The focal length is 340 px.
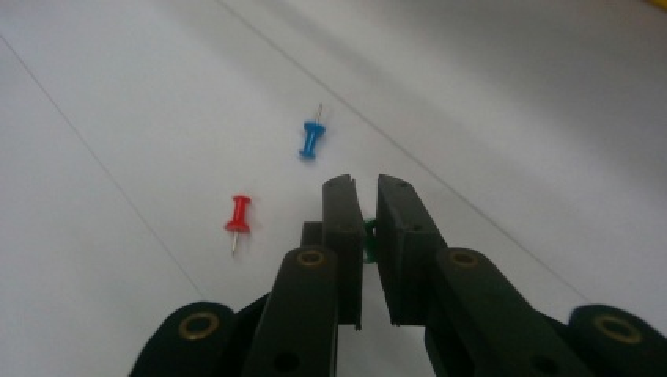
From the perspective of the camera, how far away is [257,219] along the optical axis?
132 mm

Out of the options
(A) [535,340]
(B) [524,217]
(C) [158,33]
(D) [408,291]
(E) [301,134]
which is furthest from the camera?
(C) [158,33]

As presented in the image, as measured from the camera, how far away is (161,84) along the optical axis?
0.159 meters

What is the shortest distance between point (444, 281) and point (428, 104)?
95 mm

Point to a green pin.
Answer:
[370,234]

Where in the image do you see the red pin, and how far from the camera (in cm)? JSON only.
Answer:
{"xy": [238, 217], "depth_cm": 12.7}

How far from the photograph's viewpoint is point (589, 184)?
4.82 inches

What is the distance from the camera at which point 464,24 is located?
151 millimetres

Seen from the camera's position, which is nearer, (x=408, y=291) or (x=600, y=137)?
(x=408, y=291)

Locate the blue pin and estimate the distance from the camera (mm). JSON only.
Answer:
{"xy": [312, 139], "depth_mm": 136}

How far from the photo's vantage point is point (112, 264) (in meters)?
0.132

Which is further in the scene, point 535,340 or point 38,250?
point 38,250

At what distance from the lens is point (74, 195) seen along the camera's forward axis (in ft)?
0.473

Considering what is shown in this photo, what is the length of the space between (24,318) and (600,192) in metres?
0.218

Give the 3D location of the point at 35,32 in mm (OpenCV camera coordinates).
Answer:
(-157, -82, 179)

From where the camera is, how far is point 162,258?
0.131m

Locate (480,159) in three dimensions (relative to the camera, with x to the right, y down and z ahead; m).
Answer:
(0.056, -0.011, 0.130)

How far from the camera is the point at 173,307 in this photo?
12.4cm

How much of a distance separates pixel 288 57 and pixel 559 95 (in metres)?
0.115

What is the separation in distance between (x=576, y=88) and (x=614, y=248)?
0.209ft
